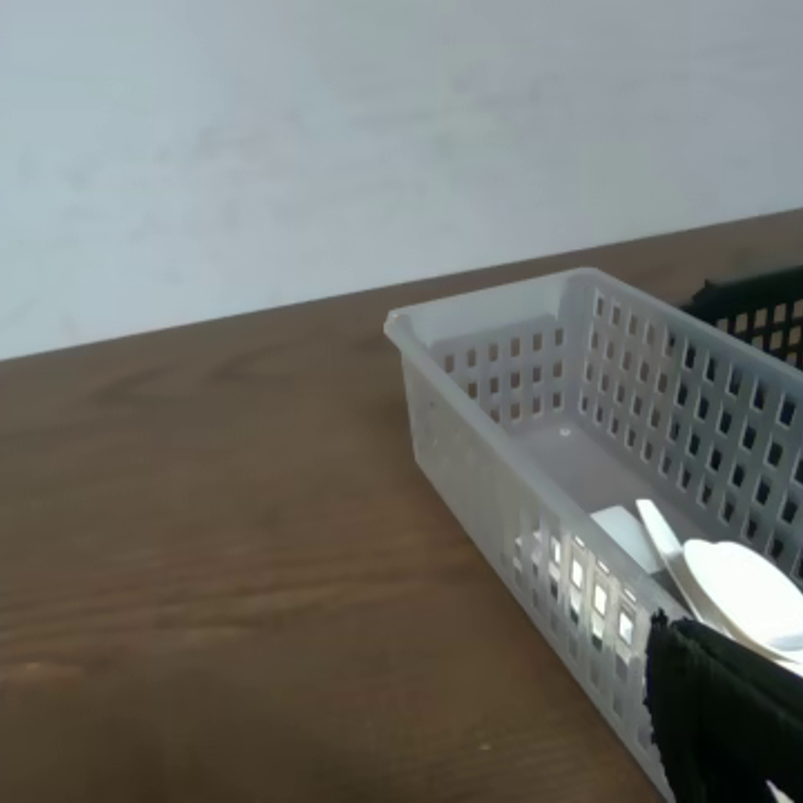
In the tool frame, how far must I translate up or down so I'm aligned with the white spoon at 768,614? 0.128 m down
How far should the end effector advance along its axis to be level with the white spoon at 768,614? 0.148 m
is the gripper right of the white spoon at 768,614 no
